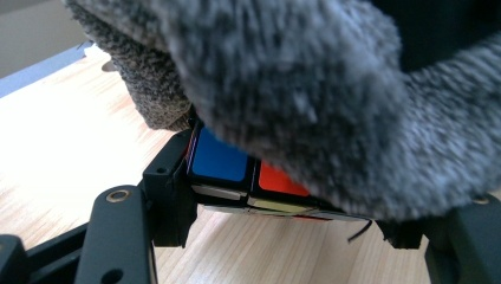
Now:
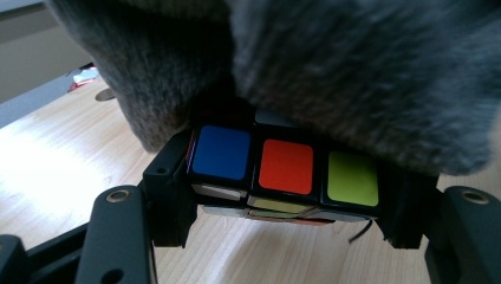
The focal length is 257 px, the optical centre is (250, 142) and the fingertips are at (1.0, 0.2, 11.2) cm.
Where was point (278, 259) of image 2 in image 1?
[286, 246]
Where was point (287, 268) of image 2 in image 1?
[296, 255]
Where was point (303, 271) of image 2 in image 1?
[313, 259]
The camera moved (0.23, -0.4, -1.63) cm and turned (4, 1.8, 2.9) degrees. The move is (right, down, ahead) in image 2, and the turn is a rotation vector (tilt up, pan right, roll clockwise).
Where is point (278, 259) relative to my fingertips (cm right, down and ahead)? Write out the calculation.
Match in image 1: (286, 246)
Lens distortion: small
Corrected for the turn = (286, 246) rotated by (-4, -1.8, -2.9) degrees = (285, 265)
Disparity in x = 285 - 278 = 7 px, too small to triangulate
Depth by eye ~ 18.0 cm
Right of the camera = (x - centre x) * depth / focal length = (278 - 250) * 18.0 / 257 = 2.0 cm
Down from the camera = (y - centre y) * depth / focal length = (259 - 142) * 18.0 / 257 = 8.2 cm
Offset = (right, down, depth) - fingertips = (2.0, 8.2, 18.0) - (1.0, 0.2, 11.2) = (1.0, 8.0, 6.8) cm
Between the fingers? no
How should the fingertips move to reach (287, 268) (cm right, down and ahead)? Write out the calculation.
Match in image 1: (296, 255)
Lens distortion: small
Corrected for the turn = (296, 255) rotated by (-4, -1.8, -2.9) degrees = (295, 274)
Disparity in x = 295 - 287 = 8 px, too small to triangulate
Depth by eye ~ 17.5 cm
Right of the camera = (x - centre x) * depth / focal length = (287 - 250) * 17.5 / 257 = 2.5 cm
Down from the camera = (y - centre y) * depth / focal length = (268 - 142) * 17.5 / 257 = 8.6 cm
Offset = (right, down, depth) - fingertips = (2.5, 8.6, 17.5) - (1.0, 0.2, 11.2) = (1.5, 8.4, 6.3) cm
Between the fingers? no
